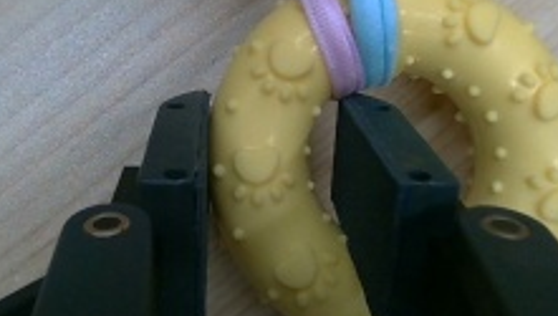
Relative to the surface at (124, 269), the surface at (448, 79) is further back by 3 centimetres.
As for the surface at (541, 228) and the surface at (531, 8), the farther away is the surface at (531, 8).
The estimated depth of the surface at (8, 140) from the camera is 12 centimetres.
